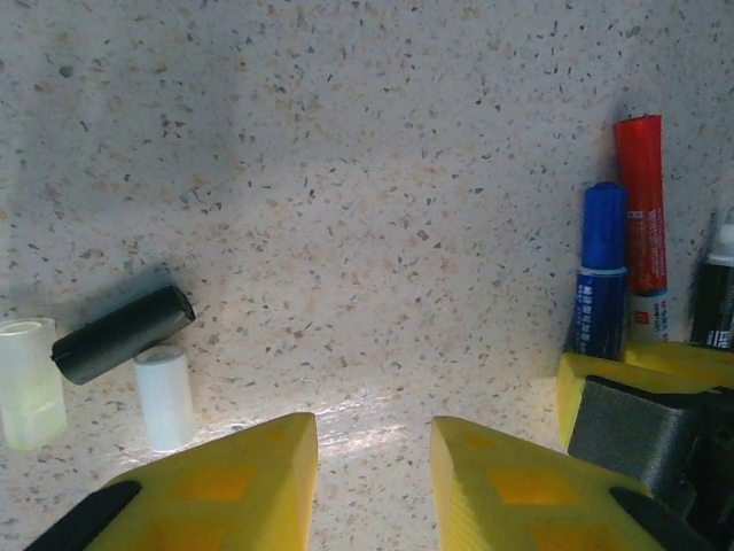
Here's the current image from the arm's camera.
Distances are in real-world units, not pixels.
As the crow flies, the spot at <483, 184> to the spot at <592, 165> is 5.3 centimeters.
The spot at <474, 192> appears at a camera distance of 17.1 centimeters.
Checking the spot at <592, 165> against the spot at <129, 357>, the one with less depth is the spot at <129, 357>.
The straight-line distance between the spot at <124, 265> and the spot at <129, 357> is 2.8 centimeters.
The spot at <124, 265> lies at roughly 13.8 centimeters from the camera.
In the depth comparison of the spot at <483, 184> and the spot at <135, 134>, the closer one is the spot at <135, 134>.
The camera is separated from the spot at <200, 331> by 15.0 centimeters.
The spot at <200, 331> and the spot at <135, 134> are 6.4 centimeters apart.
